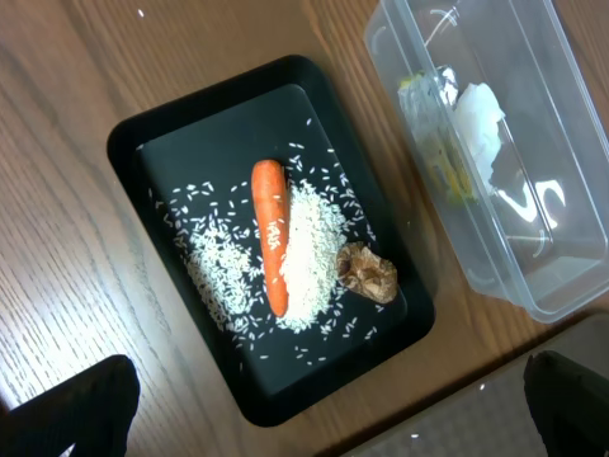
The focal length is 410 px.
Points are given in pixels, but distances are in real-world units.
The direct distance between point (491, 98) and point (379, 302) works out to 0.236m.
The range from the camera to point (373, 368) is 0.392m.
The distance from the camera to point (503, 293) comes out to 0.349m.
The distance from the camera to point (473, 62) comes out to 0.422m.
